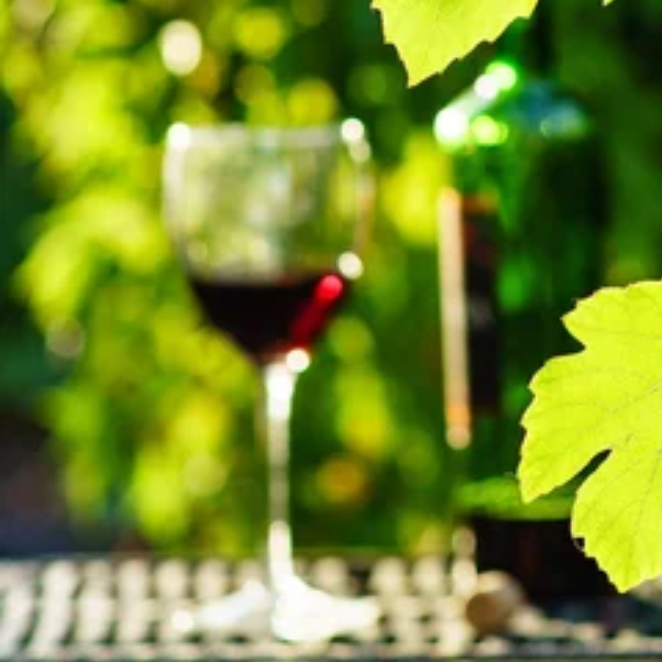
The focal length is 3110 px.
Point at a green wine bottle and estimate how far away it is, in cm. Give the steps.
Position in the image: (517, 299)
Edge pixels: (517, 34), (528, 591)
Size in pixels = sqrt((528 - 517)^2 + (591 - 34)^2) = 557 px
Real size ≈ 24.1 cm
Depth = focal length * real size / size in pixels = 3110 * 24.1 / 557 = 134.6 cm
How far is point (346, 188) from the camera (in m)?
1.344
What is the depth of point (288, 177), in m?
1.336
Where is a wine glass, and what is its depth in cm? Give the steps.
Position in the image: (268, 310)
Edge pixels: (263, 128), (279, 635)
Size in pixels = sqrt((279 - 263)^2 + (635 - 128)^2) = 507 px
Real size ≈ 21.7 cm
Depth = focal length * real size / size in pixels = 3110 * 21.7 / 507 = 133.1 cm
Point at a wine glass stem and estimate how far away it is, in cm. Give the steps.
Position in the image: (279, 473)
Edge pixels: (279, 359), (279, 594)
Size in pixels = 594 - 359 = 235 px
Real size ≈ 10.2 cm
Depth = focal length * real size / size in pixels = 3110 * 10.2 / 235 = 135.0 cm
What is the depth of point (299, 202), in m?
1.333
